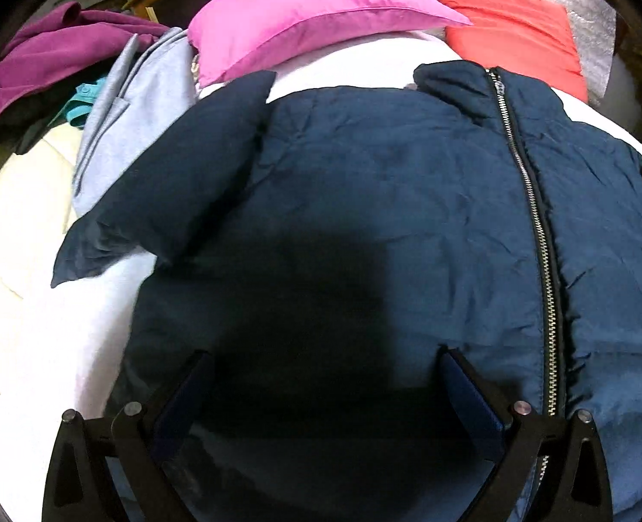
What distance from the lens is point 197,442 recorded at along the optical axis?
0.088 metres

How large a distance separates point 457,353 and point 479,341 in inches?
0.58

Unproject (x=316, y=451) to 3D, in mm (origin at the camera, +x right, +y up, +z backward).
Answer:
(-2, -74, -83)

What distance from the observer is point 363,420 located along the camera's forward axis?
89 mm

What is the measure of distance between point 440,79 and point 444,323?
21.7 cm

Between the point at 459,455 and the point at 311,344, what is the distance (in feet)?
0.261

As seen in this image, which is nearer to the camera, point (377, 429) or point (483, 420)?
point (483, 420)

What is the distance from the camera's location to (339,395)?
97 millimetres

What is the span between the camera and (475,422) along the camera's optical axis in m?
0.066

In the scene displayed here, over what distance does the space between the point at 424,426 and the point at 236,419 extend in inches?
3.09

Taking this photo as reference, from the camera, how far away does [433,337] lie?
0.102 m

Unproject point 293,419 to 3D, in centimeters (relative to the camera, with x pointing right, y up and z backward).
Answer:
(-1.1, -6.4, -9.3)

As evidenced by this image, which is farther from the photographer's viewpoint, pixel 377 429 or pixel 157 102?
pixel 157 102

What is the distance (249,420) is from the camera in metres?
0.094

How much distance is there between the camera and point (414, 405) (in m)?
0.090

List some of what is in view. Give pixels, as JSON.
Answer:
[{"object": "navy padded jacket", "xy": [368, 187]}, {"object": "pink pillow", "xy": [307, 20]}, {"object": "cream sofa", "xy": [20, 196]}, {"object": "grey garment", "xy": [123, 110]}, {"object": "red cushion", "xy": [514, 28]}, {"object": "white bedspread", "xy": [59, 333]}]

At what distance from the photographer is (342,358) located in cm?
10.4

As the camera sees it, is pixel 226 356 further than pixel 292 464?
Yes
